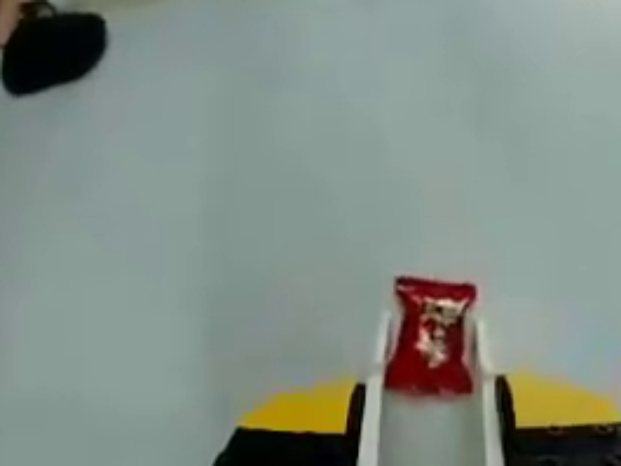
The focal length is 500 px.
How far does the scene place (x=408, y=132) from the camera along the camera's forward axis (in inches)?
9.36

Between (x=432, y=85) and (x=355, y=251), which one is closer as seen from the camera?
(x=355, y=251)

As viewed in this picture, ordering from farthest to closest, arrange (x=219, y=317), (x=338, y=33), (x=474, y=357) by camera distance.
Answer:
(x=338, y=33) → (x=219, y=317) → (x=474, y=357)

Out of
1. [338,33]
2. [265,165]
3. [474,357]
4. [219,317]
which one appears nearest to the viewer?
[474,357]

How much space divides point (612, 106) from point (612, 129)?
1.8cm

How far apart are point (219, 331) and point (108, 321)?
56 millimetres

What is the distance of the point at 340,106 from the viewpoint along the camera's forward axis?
0.255m

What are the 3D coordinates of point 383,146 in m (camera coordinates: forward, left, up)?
(0.236, -0.035, 0.042)

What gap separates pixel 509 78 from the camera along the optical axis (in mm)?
245

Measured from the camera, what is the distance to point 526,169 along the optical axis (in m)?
0.213

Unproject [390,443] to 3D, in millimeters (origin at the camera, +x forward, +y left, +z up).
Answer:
(168, -25, -77)

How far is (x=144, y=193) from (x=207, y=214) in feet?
0.136

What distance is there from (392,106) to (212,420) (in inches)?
6.86

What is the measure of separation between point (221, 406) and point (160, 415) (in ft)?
0.090

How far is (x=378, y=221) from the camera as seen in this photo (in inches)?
8.47

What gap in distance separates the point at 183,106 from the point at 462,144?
15.9cm

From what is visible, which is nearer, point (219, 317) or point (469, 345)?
point (469, 345)

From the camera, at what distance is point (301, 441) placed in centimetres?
8.4

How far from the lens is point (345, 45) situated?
28.1cm

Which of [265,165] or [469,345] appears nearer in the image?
[469,345]

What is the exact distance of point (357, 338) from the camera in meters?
0.191

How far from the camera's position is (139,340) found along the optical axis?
20.7 centimetres

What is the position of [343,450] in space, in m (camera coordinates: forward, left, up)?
(0.081, -0.004, -0.038)
